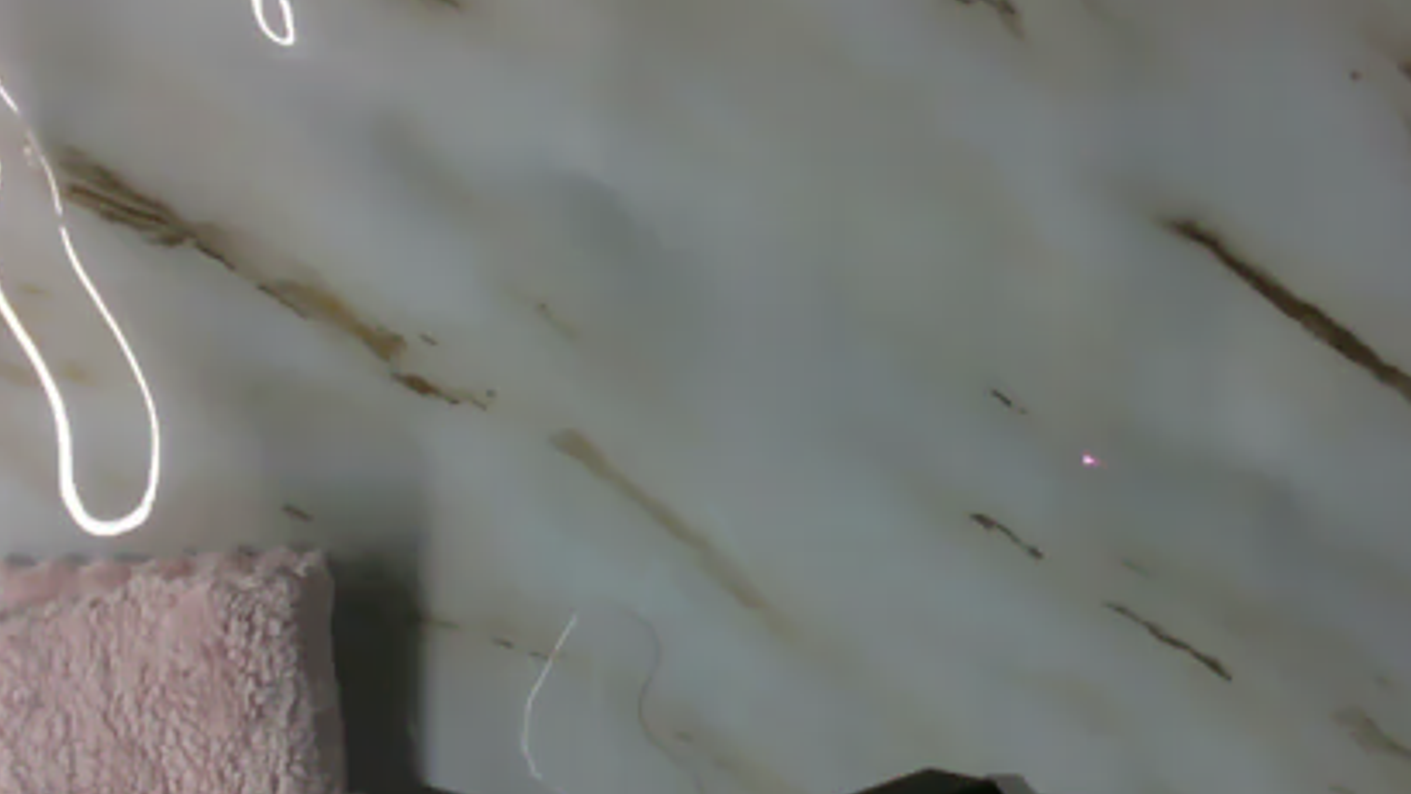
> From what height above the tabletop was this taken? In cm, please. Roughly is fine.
42
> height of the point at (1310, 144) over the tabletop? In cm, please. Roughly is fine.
0
